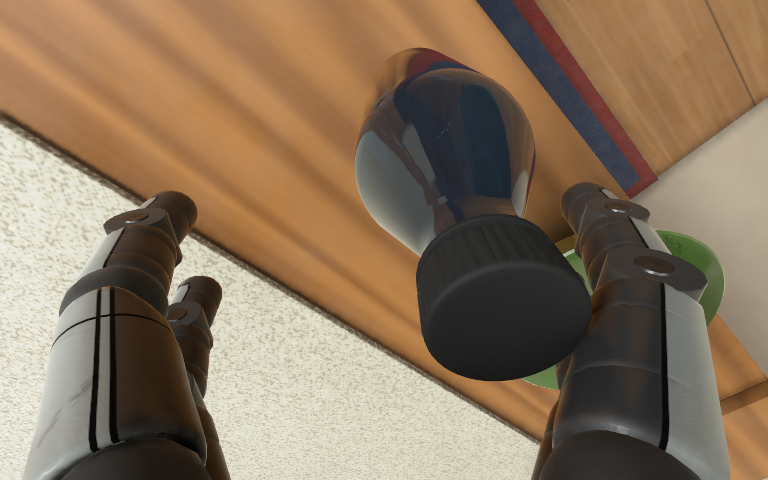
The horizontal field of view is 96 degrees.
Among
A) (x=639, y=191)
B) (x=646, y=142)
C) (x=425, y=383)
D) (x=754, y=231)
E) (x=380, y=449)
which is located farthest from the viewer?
(x=639, y=191)

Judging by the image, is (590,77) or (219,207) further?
(590,77)

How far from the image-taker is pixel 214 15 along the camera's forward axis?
0.719ft

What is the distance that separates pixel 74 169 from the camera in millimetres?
257

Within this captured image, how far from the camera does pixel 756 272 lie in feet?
2.585

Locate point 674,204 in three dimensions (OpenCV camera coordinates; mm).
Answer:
(858, -105, 1027)

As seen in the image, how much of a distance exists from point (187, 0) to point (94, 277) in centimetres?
21.8

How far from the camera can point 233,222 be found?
29.7 cm

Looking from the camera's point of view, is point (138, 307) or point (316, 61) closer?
point (138, 307)

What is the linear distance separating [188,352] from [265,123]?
193mm

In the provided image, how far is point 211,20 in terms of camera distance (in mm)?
220

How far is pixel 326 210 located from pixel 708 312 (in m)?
0.345

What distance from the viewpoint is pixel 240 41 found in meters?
0.227

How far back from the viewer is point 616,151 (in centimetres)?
105.2

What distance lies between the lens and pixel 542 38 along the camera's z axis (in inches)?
35.19

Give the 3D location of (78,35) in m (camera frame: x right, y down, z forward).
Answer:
(-0.196, -0.131, 0.223)

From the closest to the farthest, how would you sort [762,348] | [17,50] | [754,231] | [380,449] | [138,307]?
[138,307], [17,50], [380,449], [762,348], [754,231]

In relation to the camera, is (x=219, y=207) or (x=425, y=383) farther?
(x=425, y=383)

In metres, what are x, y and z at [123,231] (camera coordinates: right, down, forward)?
(-0.070, -0.002, 0.093)

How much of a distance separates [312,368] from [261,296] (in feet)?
0.365

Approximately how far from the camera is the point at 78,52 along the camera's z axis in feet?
0.746

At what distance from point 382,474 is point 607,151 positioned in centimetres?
106.1

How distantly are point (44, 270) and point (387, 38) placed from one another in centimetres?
34.6
